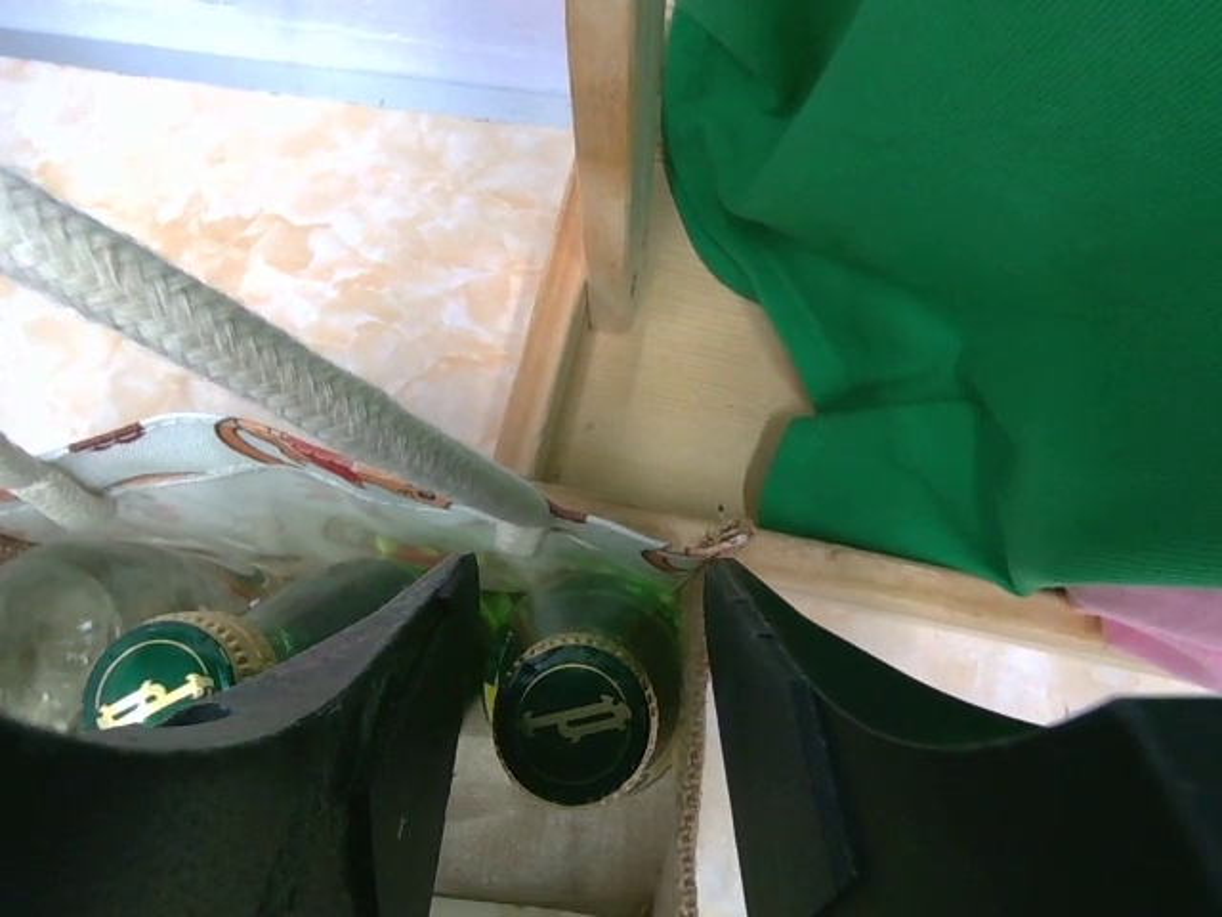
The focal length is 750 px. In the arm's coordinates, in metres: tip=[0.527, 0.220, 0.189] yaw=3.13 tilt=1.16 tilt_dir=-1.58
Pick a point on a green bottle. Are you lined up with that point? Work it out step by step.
Green bottle: at (180, 658)
Where the gripper would land, going straight down: (596, 592)
Offset right in the image ≈ -0.067 m
Offset up in the image ≈ -0.019 m
Image right, in the arm's axes = (cos(yaw), sin(yaw)) = (cos(3.13), sin(3.13)) = (-1.000, 0.012)
Image up, in the arm's axes = (-sin(yaw), cos(yaw)) = (-0.012, -1.000)
Move = offset right * image right + offset up * image up = -0.067 * (-1.000, 0.012) + (-0.019) * (-0.012, -1.000) = (0.067, 0.018) m
Goal = tip + move = (0.527, 0.220) + (0.067, 0.018) = (0.594, 0.238) m
Length of the move = sqrt(0.067^2 + 0.018^2) = 0.069 m
Lined up (within 0.02 m)? 0.069 >= 0.02, so no
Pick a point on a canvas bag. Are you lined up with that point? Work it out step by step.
Canvas bag: at (235, 491)
Where the gripper would land, going straight down: (596, 592)
Offset right in the image ≈ -0.101 m
Offset up in the image ≈ 0.029 m
Image right, in the arm's axes = (cos(yaw), sin(yaw)) = (cos(3.13), sin(3.13)) = (-1.000, 0.012)
Image up, in the arm's axes = (-sin(yaw), cos(yaw)) = (-0.012, -1.000)
Move = offset right * image right + offset up * image up = -0.101 * (-1.000, 0.012) + 0.029 * (-0.012, -1.000) = (0.101, -0.030) m
Goal = tip + move = (0.527, 0.220) + (0.101, -0.030) = (0.628, 0.190) m
Length of the move = sqrt(0.101^2 + (-0.030)^2) = 0.105 m
Lined up (within 0.02 m)? 0.105 >= 0.02, so no
